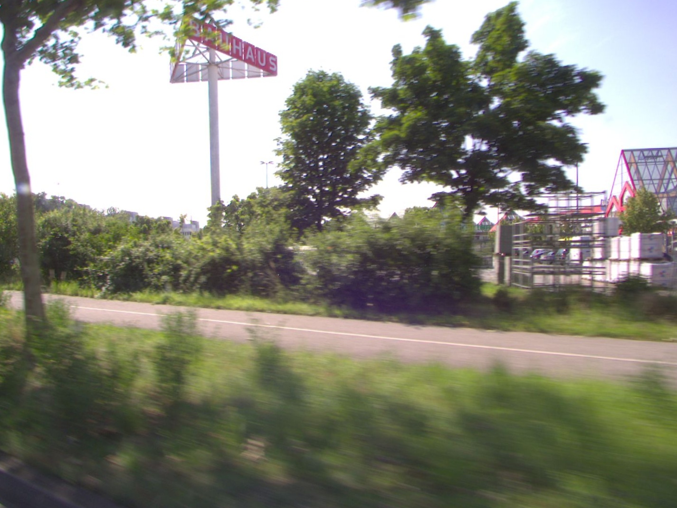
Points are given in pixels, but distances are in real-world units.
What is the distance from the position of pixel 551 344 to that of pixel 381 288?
438 cm

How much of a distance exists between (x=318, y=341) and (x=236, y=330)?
6.75ft

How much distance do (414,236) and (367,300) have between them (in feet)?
6.82

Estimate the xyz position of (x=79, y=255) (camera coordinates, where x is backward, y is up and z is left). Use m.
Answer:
(-19.90, -0.08, 11.41)

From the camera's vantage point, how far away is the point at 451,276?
10.8 meters

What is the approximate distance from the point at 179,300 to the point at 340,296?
526cm

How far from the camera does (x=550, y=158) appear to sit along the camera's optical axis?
12817mm

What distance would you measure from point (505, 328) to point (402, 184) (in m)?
9.98

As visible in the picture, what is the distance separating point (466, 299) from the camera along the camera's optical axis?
1081cm

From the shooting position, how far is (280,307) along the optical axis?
11939mm

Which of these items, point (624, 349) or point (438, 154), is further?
point (438, 154)

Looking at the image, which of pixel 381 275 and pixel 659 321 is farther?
pixel 381 275

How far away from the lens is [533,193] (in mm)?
16460

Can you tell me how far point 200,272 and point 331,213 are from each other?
267 inches

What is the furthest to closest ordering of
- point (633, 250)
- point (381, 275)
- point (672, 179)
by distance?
point (672, 179)
point (633, 250)
point (381, 275)

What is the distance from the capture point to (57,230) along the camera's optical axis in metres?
20.5

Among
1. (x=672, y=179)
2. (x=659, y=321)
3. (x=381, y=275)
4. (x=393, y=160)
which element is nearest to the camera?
(x=659, y=321)

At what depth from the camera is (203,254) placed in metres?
15.6

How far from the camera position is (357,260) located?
11.5 meters

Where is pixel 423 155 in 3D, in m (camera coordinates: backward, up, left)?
(-13.48, 2.70, -2.39)

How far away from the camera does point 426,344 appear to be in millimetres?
7720

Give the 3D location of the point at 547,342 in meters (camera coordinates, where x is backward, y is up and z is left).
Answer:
(-7.85, -1.40, -3.42)

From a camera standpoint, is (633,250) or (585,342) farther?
(633,250)
